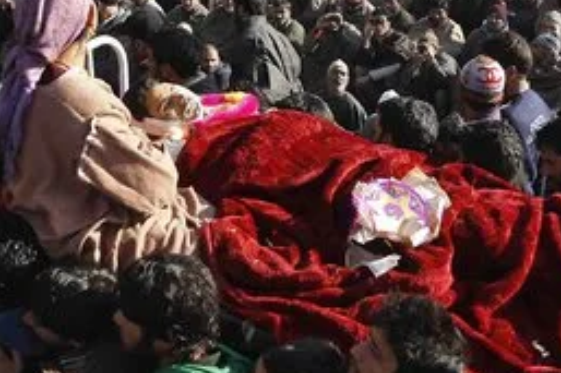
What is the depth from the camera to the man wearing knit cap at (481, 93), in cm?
433.2
